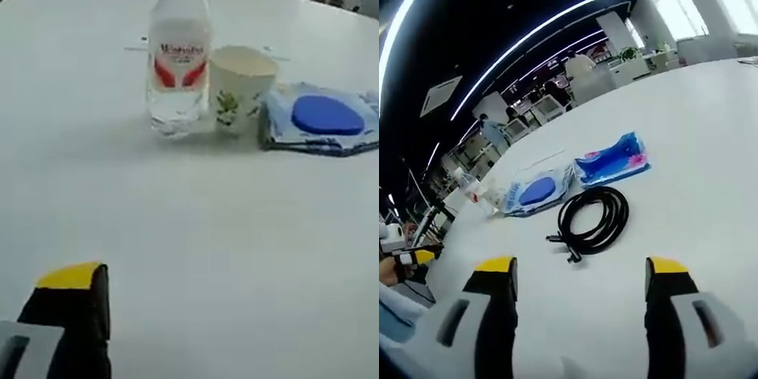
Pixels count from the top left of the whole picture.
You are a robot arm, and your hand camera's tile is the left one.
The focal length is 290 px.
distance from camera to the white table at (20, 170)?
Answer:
25.2cm.
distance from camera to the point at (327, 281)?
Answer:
20.6cm.
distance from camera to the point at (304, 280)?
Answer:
20.7cm.
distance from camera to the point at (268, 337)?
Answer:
17.9cm.
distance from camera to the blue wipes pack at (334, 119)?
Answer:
32.6cm.
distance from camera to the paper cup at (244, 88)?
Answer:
25.3cm.
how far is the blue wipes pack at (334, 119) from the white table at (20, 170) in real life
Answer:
37.0cm.
